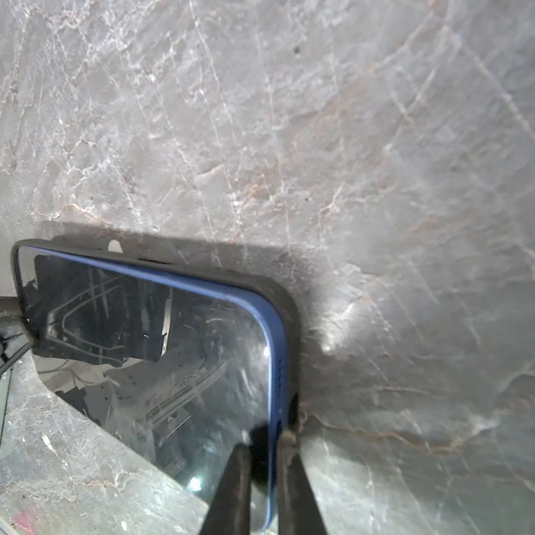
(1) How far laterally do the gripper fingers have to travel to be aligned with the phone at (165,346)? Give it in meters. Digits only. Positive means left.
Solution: 0.030
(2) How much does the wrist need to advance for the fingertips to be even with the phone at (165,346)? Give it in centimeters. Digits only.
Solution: 2.6
